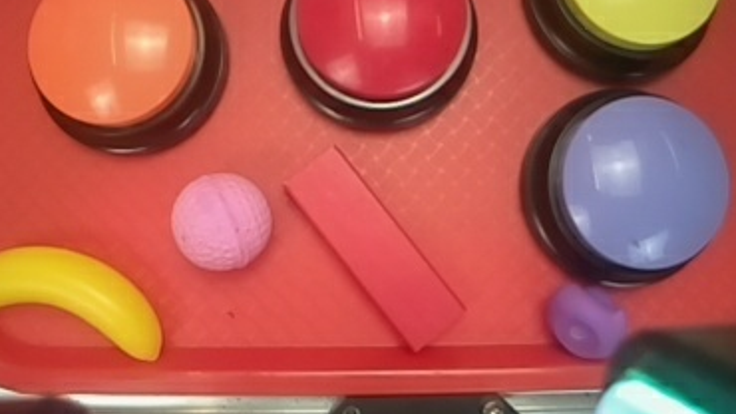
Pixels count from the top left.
Q: Treating the picture as a map oriented with south at the top, which is further south: the red block at pixel (372,247) or the red button at pixel (380,24)? Return JSON.
A: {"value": "the red button"}
Q: Which of the red button at pixel (380,24) or the red block at pixel (372,247) would a wiper moving upward from the image's bottom border reach sooner? Return JSON.
A: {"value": "the red block"}
